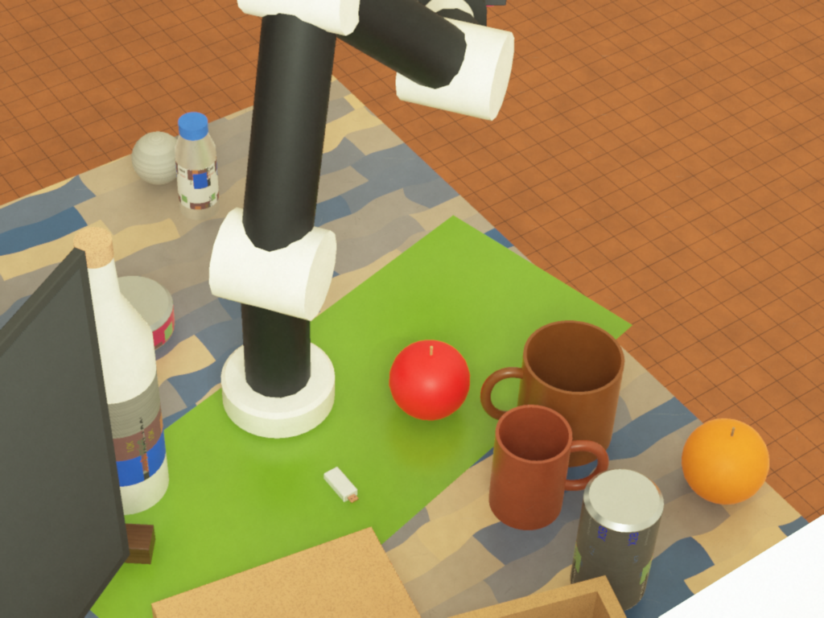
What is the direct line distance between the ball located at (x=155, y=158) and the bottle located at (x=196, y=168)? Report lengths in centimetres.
Best guess: 7 centimetres.
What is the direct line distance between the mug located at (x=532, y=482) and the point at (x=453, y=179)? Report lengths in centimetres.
Best guess: 167 centimetres.
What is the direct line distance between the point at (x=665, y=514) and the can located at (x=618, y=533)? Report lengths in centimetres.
Best guess: 17 centimetres.
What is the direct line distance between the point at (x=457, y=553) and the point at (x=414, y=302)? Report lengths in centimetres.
Best guess: 31 centimetres.
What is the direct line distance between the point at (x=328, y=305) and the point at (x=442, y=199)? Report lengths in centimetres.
Best guess: 20 centimetres.
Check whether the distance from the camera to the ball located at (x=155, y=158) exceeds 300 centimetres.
nope
